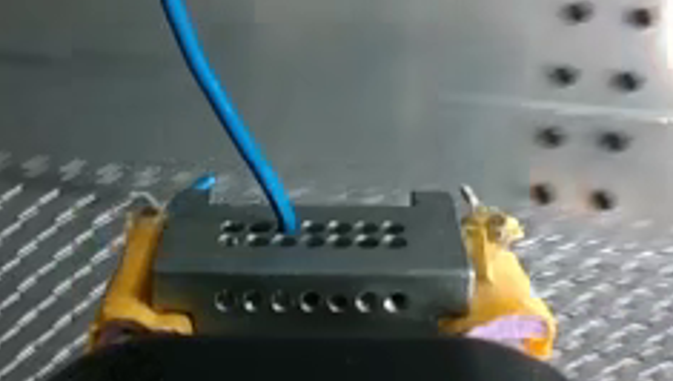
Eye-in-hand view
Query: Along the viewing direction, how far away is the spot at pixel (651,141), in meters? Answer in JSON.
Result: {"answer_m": 0.432}
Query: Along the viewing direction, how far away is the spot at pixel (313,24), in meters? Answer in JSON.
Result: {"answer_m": 0.424}
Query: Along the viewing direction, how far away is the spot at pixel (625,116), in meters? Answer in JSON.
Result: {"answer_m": 0.429}
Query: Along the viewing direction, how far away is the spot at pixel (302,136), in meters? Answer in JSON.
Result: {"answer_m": 0.439}
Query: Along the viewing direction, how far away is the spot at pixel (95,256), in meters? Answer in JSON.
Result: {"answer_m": 0.461}
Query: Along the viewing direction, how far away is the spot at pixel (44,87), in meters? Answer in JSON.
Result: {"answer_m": 0.438}
